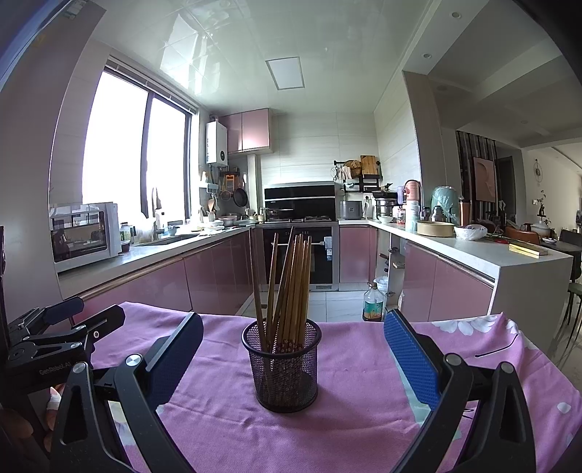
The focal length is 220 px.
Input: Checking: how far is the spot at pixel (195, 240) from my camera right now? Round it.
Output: 1.24 meters
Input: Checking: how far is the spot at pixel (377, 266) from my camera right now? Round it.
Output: 2.17 meters
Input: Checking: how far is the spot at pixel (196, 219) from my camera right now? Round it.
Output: 2.30 meters
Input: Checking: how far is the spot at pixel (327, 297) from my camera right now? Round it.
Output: 2.38 meters
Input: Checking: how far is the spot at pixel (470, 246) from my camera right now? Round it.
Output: 0.68 meters
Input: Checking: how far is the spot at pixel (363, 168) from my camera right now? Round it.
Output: 2.71 meters
